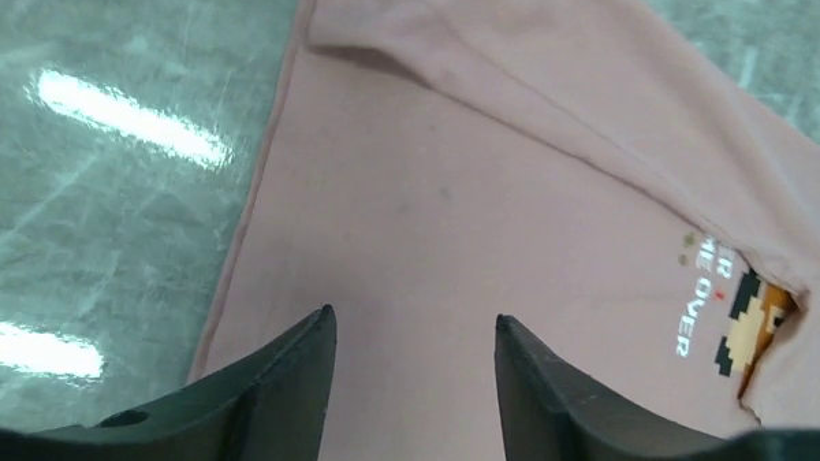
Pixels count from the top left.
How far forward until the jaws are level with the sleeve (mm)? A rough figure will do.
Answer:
Approximately 188 millimeters.
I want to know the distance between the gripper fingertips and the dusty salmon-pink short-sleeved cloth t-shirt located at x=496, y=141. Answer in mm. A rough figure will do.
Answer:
Approximately 157 millimeters.
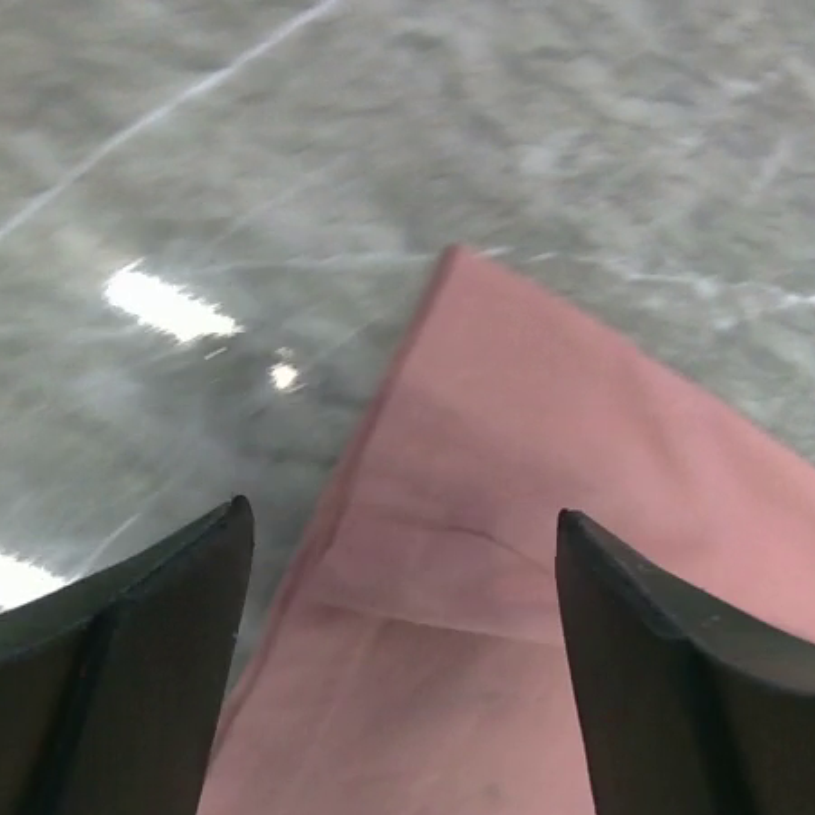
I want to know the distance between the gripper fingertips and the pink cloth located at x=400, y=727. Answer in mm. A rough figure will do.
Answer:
Approximately 98 millimeters.
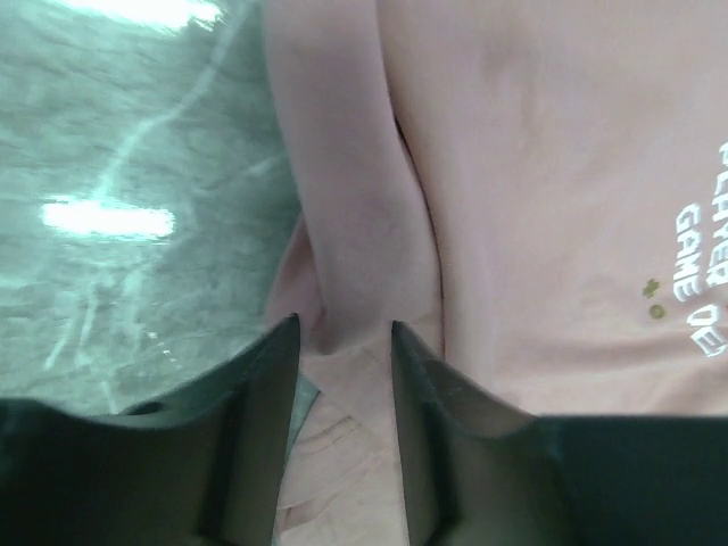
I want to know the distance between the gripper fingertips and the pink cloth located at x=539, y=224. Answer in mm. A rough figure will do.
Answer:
Approximately 101 millimeters.
